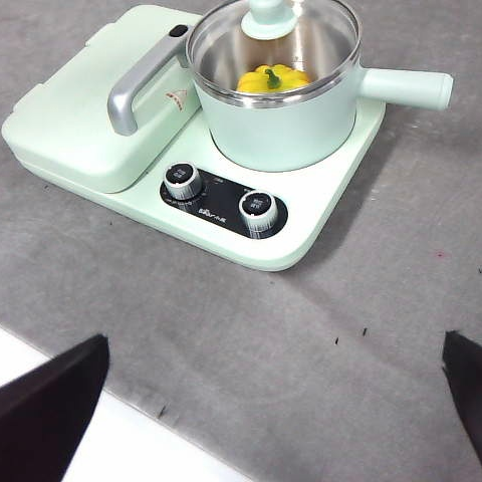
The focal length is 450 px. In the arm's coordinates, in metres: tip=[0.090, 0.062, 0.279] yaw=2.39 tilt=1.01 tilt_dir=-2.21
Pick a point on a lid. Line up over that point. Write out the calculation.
Lid: at (271, 30)
Going straight down, the gripper lands: below the image
Gap right in the image ~ -0.022 m
Gap up in the image ~ 0.321 m
Image right, in the arm's axes = (cos(yaw), sin(yaw)) = (cos(2.39), sin(2.39)) = (-0.731, 0.683)
Image up, in the arm's axes = (-sin(yaw), cos(yaw)) = (-0.683, -0.731)
Move = gap right * image right + gap up * image up = -0.022 * (-0.731, 0.683) + 0.321 * (-0.683, -0.731) = (-0.203, -0.250) m
Goal = tip + move = (0.090, 0.062) + (-0.203, -0.250) = (-0.113, -0.188) m
Length of the move = sqrt((-0.203)**2 + (-0.250)**2) = 0.322 m
Lined up already (within 0.02 m)? 0.322 >= 0.02, so no
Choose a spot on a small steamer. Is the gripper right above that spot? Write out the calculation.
Small steamer: at (282, 118)
Going straight down, the gripper lands: below the image
Gap right in the image ~ -0.019 m
Gap up in the image ~ 0.262 m
Image right, in the arm's axes = (cos(yaw), sin(yaw)) = (cos(2.39), sin(2.39)) = (-0.731, 0.683)
Image up, in the arm's axes = (-sin(yaw), cos(yaw)) = (-0.683, -0.731)
Move = gap right * image right + gap up * image up = -0.019 * (-0.731, 0.683) + 0.262 * (-0.683, -0.731) = (-0.165, -0.204) m
Goal = tip + move = (0.090, 0.062) + (-0.165, -0.204) = (-0.075, -0.142) m
Length of the move = sqrt((-0.165)**2 + (-0.204)**2) = 0.262 m
Lined up (within 0.02 m)? 0.262 >= 0.02, so no
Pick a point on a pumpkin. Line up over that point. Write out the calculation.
Pumpkin: at (269, 81)
Going straight down, the gripper lands: below the image
Gap right in the image ~ -0.033 m
Gap up in the image ~ 0.327 m
Image right, in the arm's axes = (cos(yaw), sin(yaw)) = (cos(2.39), sin(2.39)) = (-0.731, 0.683)
Image up, in the arm's axes = (-sin(yaw), cos(yaw)) = (-0.683, -0.731)
Move = gap right * image right + gap up * image up = -0.033 * (-0.731, 0.683) + 0.327 * (-0.683, -0.731) = (-0.199, -0.262) m
Goal = tip + move = (0.090, 0.062) + (-0.199, -0.262) = (-0.109, -0.200) m
Length of the move = sqrt((-0.199)**2 + (-0.262)**2) = 0.329 m
Lined up already (within 0.02 m)? 0.329 >= 0.02, so no
